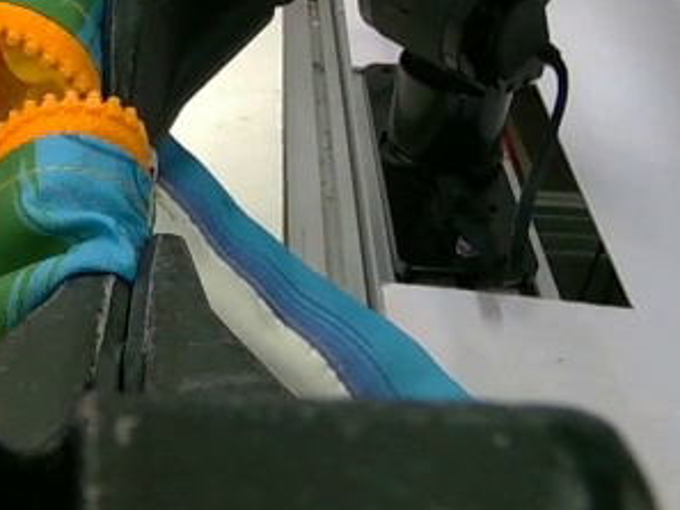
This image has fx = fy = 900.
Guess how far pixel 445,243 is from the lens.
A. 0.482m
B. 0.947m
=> A. 0.482m
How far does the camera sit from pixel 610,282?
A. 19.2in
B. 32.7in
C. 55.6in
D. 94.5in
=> A. 19.2in
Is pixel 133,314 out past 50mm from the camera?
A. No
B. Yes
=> B. Yes
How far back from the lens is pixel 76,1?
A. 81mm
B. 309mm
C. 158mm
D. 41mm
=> C. 158mm
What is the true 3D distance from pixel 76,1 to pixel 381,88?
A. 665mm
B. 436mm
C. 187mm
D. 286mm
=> B. 436mm
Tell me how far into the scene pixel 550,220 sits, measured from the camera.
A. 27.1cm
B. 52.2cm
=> B. 52.2cm
